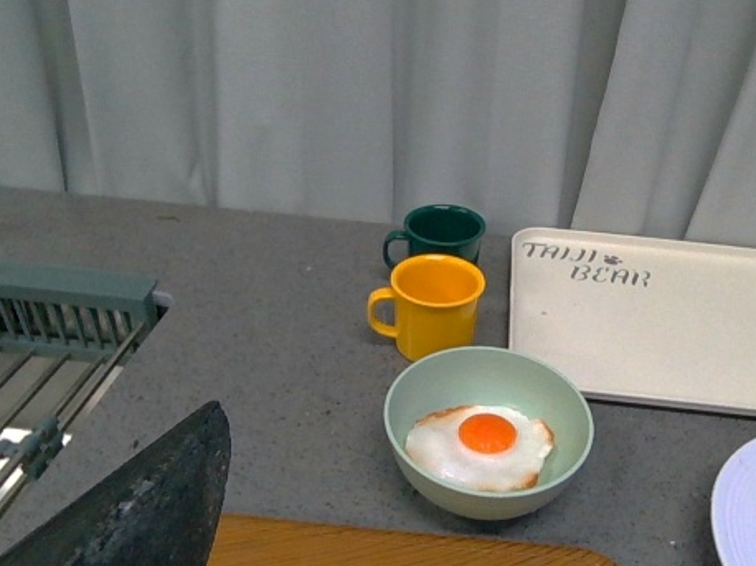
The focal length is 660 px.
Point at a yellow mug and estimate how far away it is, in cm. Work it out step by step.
Pixel: (436, 287)
Opposite edges: (371, 294), (475, 318)
Size in pixels = sqrt((475 - 371)^2 + (318 - 294)^2) = 107 px
Physical size: about 8.7 cm
Distance from the camera = focal length * physical size / size in pixels = 660 * 8.7 / 107 = 53.7 cm
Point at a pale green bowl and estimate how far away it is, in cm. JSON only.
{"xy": [466, 375], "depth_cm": 48.3}
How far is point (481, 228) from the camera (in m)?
0.618
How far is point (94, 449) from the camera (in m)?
0.460
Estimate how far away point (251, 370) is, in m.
0.539
